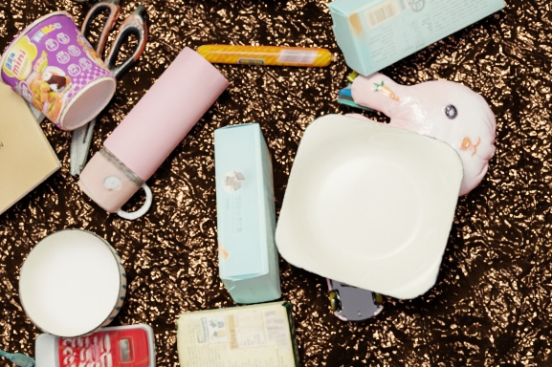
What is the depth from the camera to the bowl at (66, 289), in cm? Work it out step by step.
Opposite edges: (72, 228), (72, 336)
Real span parallel to the image plane ≈ 11.8 cm
Apparent span = 336 − 228 = 108 px
Focal length ≈ 880 px
Depth = focal length × real span / apparent span = 880 × 11.8 / 108 = 96.1 cm
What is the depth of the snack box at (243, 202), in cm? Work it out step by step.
Opposite edges: (239, 124), (251, 303)
Real span parallel to the image plane ≈ 18.7 cm
Apparent span = √((251 − 239)² + (303 − 124)²) = 179 px
Depth = focal length × real span / apparent span = 880 × 18.7 / 179 = 91.9 cm
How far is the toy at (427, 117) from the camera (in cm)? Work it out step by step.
Opposite edges: (353, 77), (478, 185)
Real span parallel to the image plane ≈ 17.2 cm
Apparent span = √((478 − 353)² + (185 − 77)²) = 165 px
Depth = focal length × real span / apparent span = 880 × 17.2 / 165 = 91.7 cm
